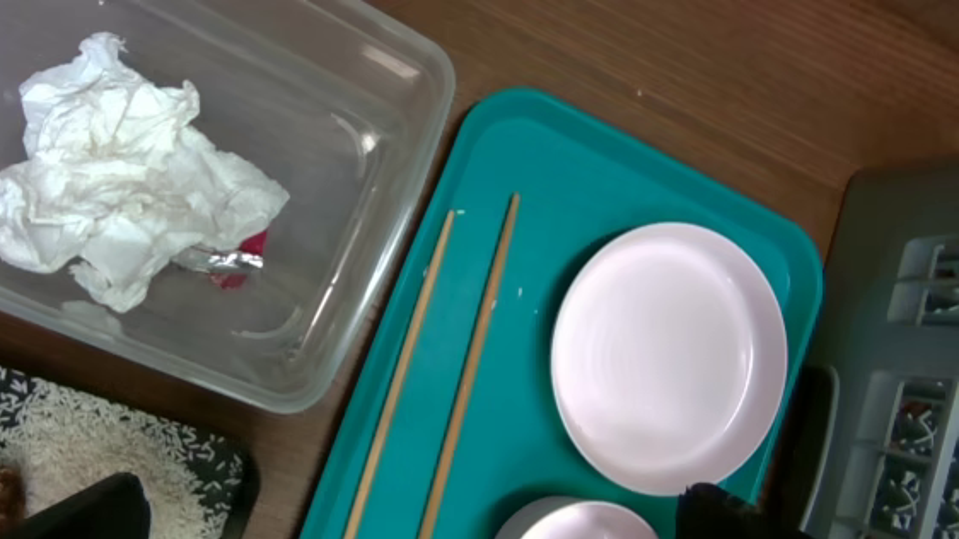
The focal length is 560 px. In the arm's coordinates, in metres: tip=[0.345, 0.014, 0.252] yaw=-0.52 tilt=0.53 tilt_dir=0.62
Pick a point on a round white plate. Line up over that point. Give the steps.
Round white plate: at (669, 360)
Where the gripper would land: (319, 375)
Gap right in the image ≈ 0.247 m
Gap up in the image ≈ 0.005 m
Image right, in the arm's axes = (cos(yaw), sin(yaw)) = (cos(-0.52), sin(-0.52)) = (0.868, -0.497)
Image up, in the arm's axes = (-sin(yaw), cos(yaw)) = (0.497, 0.868)
Move = gap right × image right + gap up × image up = 0.247 × (0.868, -0.497) + 0.005 × (0.497, 0.868) = (0.217, -0.118) m
Goal = tip + move = (0.345, 0.014) + (0.217, -0.118) = (0.562, -0.104) m
Length of the move = √(0.217² + (-0.118)²) = 0.247 m
Lined up already (within 0.02 m)? 0.247 ≥ 0.02, so no
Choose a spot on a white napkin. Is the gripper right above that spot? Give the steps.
White napkin: at (127, 193)
Where the gripper would land: (319, 375)
Gap right in the image ≈ -0.096 m
Gap up in the image ≈ 0.093 m
Image right, in the arm's axes = (cos(yaw), sin(yaw)) = (cos(-0.52), sin(-0.52)) = (0.868, -0.497)
Image up, in the arm's axes = (-sin(yaw), cos(yaw)) = (0.497, 0.868)
Move = gap right × image right + gap up × image up = -0.096 × (0.868, -0.497) + 0.093 × (0.497, 0.868) = (-0.037, 0.128) m
Goal = tip + move = (0.345, 0.014) + (-0.037, 0.128) = (0.308, 0.142) m
Length of the move = √((-0.037)² + 0.128²) = 0.133 m
Lined up (within 0.02 m)? 0.133 ≥ 0.02, so no
